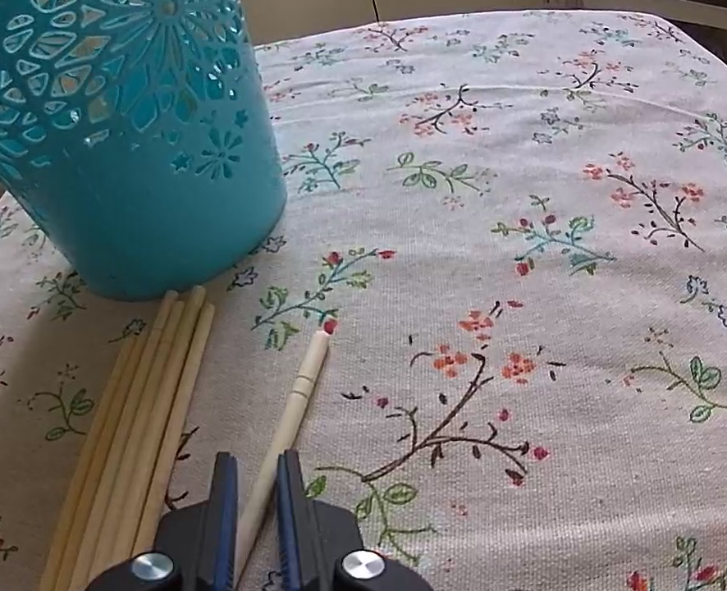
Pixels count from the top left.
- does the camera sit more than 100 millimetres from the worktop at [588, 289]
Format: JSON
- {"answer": true}
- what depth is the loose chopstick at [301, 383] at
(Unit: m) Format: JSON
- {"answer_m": 0.144}
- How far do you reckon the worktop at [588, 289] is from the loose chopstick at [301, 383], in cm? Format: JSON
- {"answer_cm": 9.6}
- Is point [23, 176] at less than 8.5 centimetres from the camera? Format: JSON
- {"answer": false}
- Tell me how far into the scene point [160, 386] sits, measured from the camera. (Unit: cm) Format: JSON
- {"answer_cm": 14.8}
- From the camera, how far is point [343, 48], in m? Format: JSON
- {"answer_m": 0.316}
